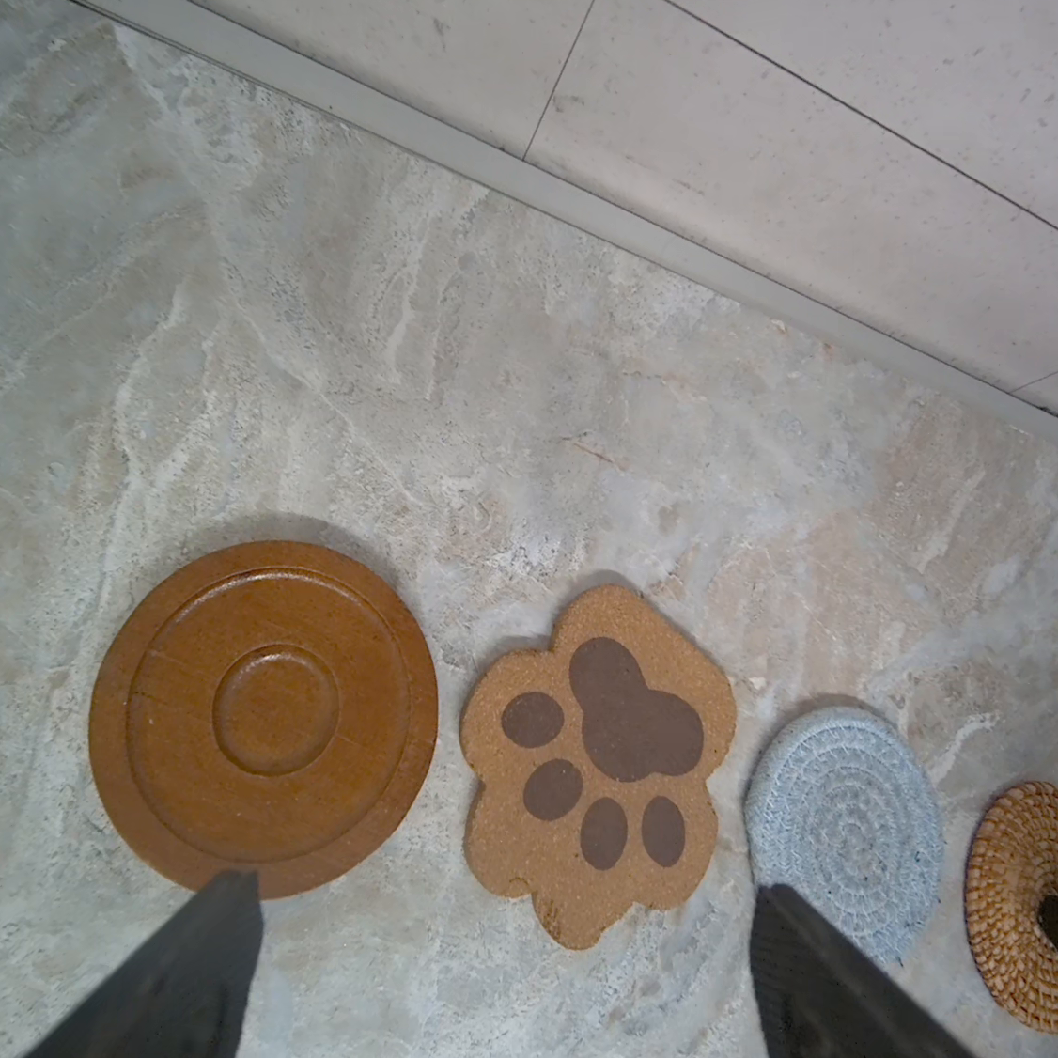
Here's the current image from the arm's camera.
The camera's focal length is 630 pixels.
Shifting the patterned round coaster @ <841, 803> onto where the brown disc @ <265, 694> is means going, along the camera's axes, 23.1 cm to the left, 6.2 cm up and 6.8 cm back.
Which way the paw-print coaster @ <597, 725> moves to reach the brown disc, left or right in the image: left.
